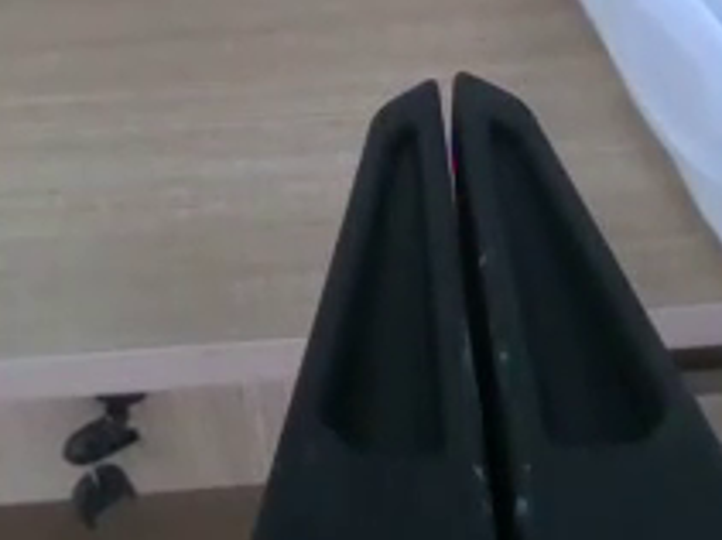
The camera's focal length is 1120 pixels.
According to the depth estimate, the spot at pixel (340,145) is forty-seven centimetres from the camera.
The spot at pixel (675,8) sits thirty-eight centimetres from the camera.
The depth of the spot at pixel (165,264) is forty-three centimetres.
